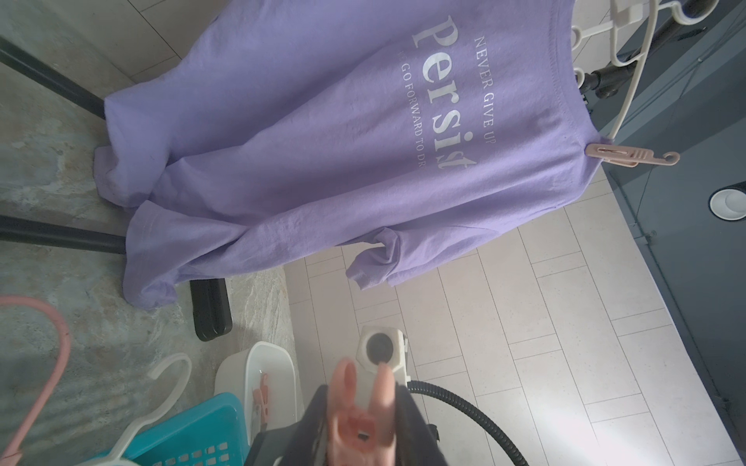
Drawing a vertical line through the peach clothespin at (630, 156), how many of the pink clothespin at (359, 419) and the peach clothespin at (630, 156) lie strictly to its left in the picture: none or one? One.
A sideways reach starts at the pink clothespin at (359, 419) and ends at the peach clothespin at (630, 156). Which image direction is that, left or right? Right.
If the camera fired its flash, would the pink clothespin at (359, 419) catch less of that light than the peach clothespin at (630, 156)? No.
